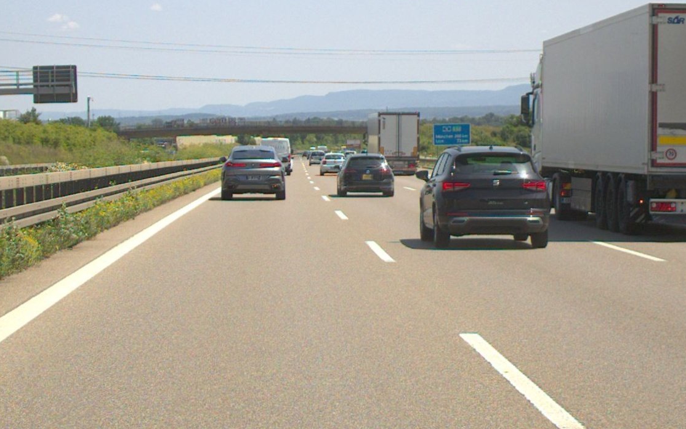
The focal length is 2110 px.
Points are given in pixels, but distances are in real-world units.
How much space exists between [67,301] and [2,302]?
2.14ft

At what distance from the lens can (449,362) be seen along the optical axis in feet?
50.2

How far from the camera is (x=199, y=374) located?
14511 millimetres

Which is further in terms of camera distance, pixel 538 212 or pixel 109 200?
pixel 109 200

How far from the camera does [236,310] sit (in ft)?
66.3

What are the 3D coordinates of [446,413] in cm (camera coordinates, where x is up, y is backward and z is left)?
(-115, -1234, -61)

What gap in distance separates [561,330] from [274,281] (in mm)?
7115

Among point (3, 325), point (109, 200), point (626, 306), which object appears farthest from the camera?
point (109, 200)

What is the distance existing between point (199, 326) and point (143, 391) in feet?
16.1

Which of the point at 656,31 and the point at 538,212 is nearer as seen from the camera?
the point at 538,212

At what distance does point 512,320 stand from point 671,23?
1727 centimetres

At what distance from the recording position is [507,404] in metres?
12.8

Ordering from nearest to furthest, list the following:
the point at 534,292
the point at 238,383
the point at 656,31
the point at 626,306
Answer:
the point at 238,383 < the point at 626,306 < the point at 534,292 < the point at 656,31

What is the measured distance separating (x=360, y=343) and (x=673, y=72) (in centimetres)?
1929

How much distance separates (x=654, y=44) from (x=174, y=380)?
2397 centimetres

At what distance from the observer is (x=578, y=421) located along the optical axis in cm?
1209

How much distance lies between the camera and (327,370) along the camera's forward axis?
14.7 metres

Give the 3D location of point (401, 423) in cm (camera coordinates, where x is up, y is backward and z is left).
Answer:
(-117, -1193, -33)

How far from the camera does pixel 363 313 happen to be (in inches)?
772

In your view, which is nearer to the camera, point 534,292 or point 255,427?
point 255,427

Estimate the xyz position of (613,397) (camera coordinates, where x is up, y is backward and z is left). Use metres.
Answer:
(-1.13, -13.24, -1.68)

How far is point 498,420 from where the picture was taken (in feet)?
39.8

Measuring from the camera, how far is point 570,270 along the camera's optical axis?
26.8 metres
